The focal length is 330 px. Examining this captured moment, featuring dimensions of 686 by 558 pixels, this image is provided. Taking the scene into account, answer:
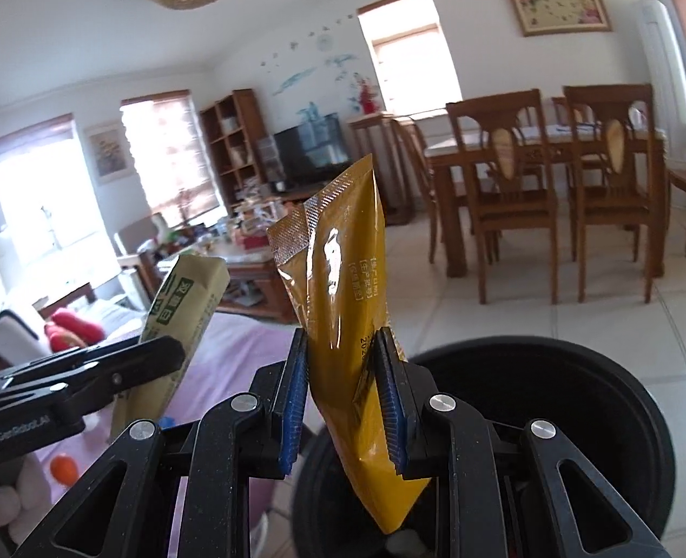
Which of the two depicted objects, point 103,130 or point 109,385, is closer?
point 109,385

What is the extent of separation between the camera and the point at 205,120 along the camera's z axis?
4114 mm

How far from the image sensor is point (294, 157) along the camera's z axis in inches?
149.51

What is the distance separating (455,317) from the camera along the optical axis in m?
1.638

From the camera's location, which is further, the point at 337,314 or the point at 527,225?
the point at 527,225

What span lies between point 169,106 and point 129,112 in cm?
64.2

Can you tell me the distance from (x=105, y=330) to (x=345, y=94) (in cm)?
333.9

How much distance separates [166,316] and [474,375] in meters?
0.272

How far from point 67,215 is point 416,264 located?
11.772ft

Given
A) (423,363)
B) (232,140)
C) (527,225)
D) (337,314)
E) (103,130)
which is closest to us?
(337,314)

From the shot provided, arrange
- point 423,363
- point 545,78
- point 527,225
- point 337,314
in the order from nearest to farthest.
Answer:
1. point 337,314
2. point 423,363
3. point 527,225
4. point 545,78

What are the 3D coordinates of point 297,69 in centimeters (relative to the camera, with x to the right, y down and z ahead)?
(-54.7, -255.2, 351.3)

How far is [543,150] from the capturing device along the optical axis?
3.915 feet

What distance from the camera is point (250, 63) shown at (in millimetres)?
3757

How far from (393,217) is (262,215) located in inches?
55.35

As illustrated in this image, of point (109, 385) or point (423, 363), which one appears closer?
point (109, 385)

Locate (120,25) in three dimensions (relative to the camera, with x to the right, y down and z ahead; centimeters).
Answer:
(-215.0, -241.2, 197.9)

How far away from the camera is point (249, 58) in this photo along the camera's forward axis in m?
3.726

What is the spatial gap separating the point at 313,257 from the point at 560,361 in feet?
0.830

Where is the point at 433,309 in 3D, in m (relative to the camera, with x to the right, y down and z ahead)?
(0.489, 0.169, 1.769)

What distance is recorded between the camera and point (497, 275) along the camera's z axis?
6.140 feet

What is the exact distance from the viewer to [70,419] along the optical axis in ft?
0.328

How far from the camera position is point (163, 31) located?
8.281 feet
